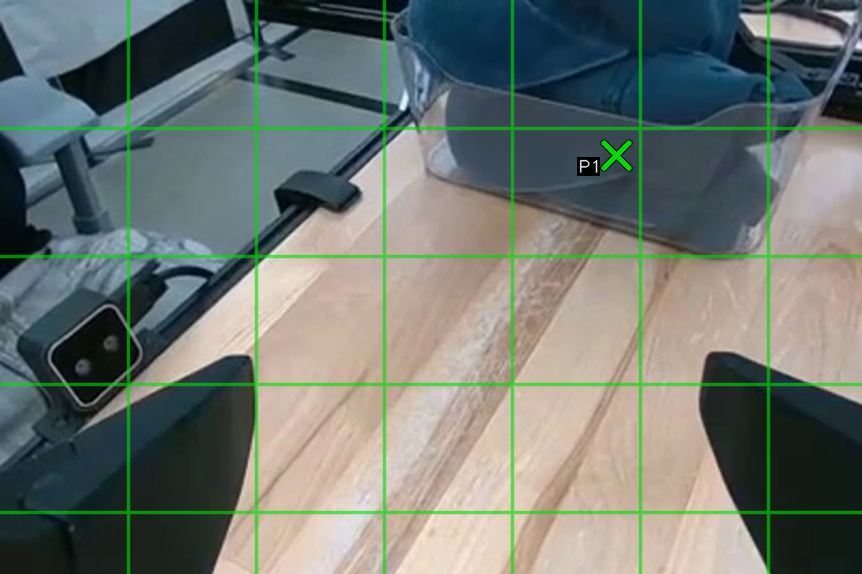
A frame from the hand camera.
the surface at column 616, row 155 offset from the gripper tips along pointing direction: 28 cm.
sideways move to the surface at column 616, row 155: 11 cm to the right.
